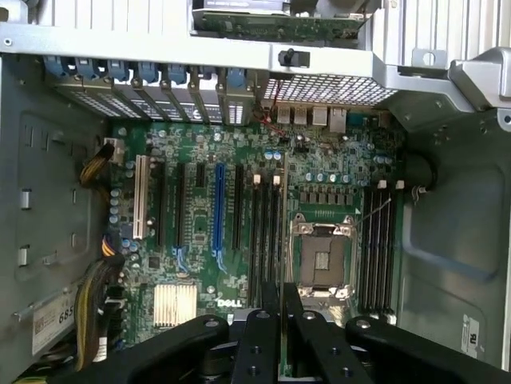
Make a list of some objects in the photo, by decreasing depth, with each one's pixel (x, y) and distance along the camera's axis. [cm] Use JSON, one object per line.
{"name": "green circuit board", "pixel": [325, 174], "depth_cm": 34.9}
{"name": "green circuit board", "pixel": [263, 27], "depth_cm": 30.2}
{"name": "black power cable bundle", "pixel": [88, 178], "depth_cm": 26.7}
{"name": "black power cable bundle", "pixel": [92, 314], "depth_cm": 25.6}
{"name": "metal computer case", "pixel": [431, 70], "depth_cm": 21.7}

